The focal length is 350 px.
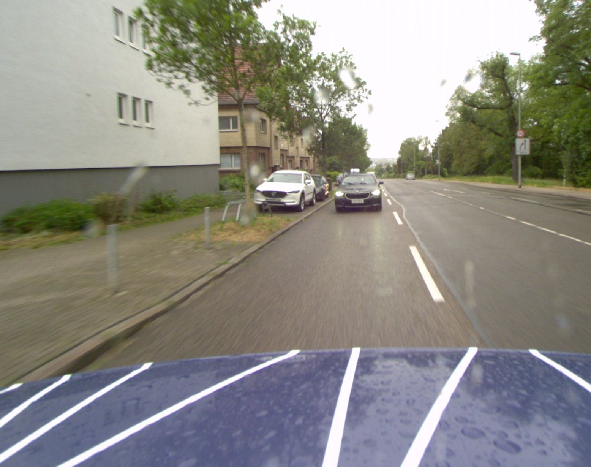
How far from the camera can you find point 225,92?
8474 millimetres

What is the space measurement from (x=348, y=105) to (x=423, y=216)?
42.5ft

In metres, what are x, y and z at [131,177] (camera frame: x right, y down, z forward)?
(-5.41, -2.00, 12.82)

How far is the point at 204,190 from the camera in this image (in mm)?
17830

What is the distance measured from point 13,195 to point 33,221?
85 cm

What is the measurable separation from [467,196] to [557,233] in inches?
484

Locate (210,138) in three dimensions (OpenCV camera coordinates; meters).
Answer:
(-4.16, -4.83, 17.99)

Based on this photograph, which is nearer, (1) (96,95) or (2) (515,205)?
(1) (96,95)

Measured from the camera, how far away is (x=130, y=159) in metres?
12.6

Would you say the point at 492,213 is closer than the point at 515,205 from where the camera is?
Yes

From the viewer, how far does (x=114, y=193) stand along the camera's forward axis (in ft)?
39.9

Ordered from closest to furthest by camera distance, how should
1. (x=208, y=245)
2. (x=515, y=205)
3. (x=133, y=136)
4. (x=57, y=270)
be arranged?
(x=57, y=270) < (x=208, y=245) < (x=133, y=136) < (x=515, y=205)

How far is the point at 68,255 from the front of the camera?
8.03m

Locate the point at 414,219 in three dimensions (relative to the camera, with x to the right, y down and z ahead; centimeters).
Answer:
(416, -46, 1145)

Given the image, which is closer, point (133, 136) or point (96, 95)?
point (96, 95)

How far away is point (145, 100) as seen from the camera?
1305 centimetres

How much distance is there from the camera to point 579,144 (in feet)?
69.2

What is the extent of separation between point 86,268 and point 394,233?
6566 millimetres

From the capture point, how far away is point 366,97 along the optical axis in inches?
860

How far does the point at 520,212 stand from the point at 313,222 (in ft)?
24.3

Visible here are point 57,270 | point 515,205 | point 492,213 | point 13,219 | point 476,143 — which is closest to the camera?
point 57,270

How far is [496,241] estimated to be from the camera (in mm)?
7170

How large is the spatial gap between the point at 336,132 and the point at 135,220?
620 inches
